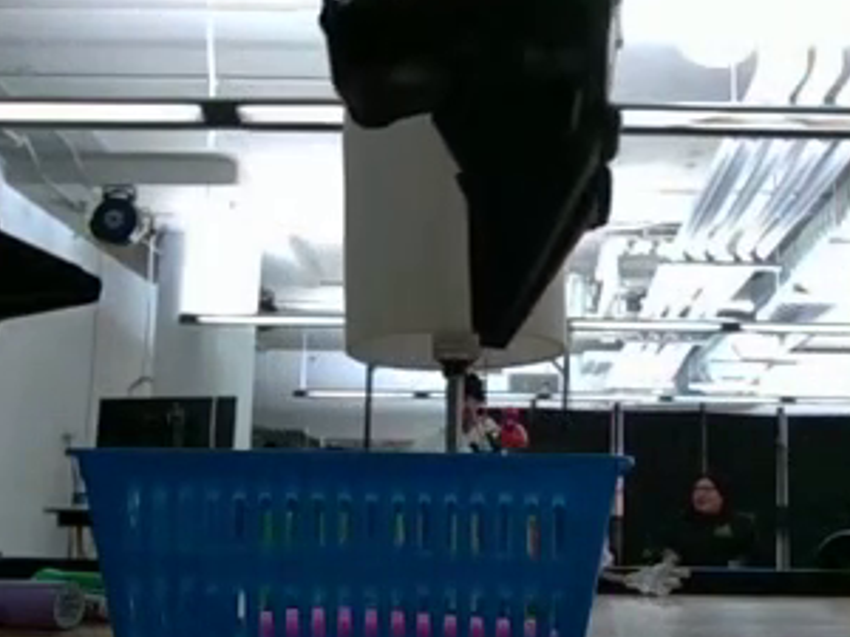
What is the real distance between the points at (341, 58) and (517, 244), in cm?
9.8
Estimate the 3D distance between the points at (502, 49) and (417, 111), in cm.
10.1
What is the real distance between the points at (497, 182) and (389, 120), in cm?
8.2
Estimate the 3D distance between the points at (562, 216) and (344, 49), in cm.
10.4
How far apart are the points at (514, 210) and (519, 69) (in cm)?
4.9
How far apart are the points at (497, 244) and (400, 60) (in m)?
0.082
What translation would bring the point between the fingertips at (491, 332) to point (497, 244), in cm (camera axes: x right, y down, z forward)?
0.3, -2.9, -1.9
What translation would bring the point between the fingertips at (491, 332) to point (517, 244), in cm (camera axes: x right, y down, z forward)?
1.0, -2.9, -2.0
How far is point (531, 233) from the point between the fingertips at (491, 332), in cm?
4.2
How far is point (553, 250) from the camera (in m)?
0.370
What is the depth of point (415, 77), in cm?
36.3
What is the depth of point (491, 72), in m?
0.325
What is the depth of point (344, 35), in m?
0.346
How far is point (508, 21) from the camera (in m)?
0.269
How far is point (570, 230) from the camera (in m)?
0.371
